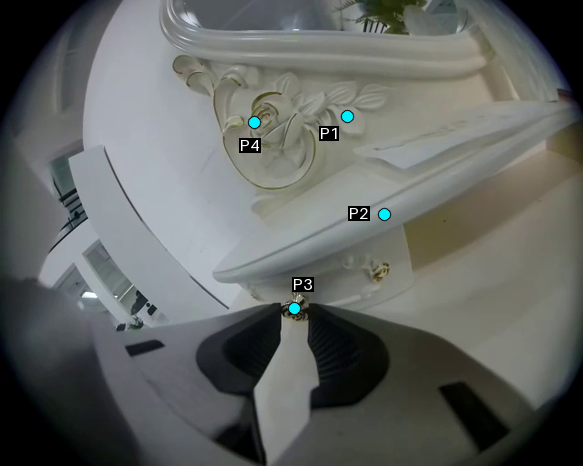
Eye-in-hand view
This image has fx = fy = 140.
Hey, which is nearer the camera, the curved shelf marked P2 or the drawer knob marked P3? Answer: curved shelf
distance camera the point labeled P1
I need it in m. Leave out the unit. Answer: 0.115
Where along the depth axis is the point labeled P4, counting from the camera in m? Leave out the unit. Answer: 0.128
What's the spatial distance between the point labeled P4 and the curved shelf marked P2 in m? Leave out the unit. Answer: 0.168
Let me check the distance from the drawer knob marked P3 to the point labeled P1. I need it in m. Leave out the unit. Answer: 0.198
